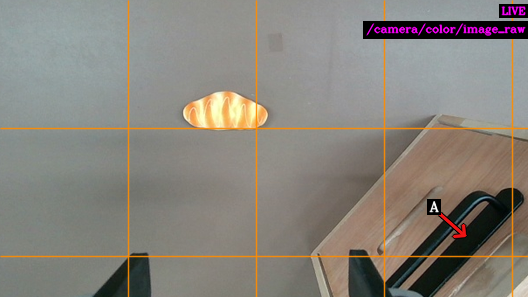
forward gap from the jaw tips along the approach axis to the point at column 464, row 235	0.165 m
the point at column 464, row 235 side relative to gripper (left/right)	right
